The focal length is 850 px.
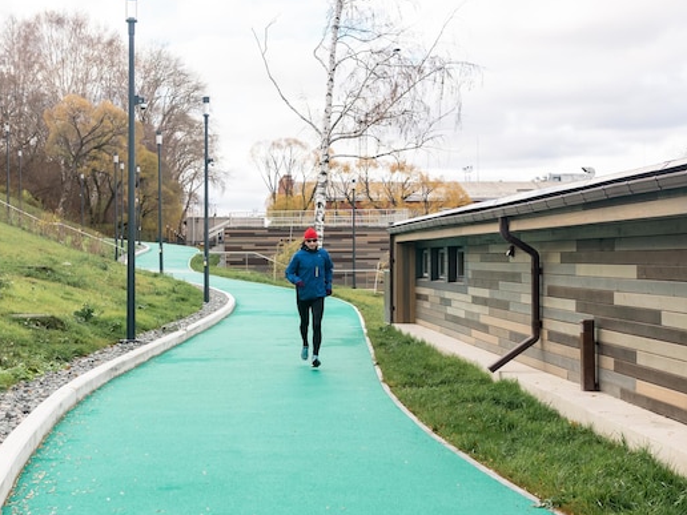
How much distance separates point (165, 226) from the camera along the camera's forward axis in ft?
231

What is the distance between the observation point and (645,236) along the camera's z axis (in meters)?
6.98

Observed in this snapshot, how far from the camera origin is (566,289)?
864cm

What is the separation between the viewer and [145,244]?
62793 millimetres

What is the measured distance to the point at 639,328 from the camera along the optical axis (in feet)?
23.3

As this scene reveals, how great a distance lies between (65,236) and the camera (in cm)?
3683

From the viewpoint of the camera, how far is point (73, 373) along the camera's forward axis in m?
10.4

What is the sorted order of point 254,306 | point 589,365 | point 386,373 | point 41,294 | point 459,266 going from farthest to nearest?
point 254,306
point 41,294
point 459,266
point 386,373
point 589,365

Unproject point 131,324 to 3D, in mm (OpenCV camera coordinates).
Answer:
(-3454, 1083, 13681)

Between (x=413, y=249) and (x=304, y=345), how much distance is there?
415 centimetres

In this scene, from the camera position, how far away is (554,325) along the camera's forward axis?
8984 mm

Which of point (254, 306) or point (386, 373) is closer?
point (386, 373)

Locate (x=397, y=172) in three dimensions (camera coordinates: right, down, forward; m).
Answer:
(4.62, -7.32, 73.04)

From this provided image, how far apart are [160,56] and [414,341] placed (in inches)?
2345

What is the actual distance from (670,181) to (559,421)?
8.14 feet

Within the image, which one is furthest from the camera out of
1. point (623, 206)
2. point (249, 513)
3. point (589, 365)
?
point (589, 365)

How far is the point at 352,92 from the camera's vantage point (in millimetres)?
21983

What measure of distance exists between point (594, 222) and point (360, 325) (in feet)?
38.9

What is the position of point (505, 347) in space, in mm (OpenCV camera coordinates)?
(2011, 1127, 10609)

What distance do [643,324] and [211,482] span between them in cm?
372

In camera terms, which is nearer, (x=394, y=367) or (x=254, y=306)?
(x=394, y=367)

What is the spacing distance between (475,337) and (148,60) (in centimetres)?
6108
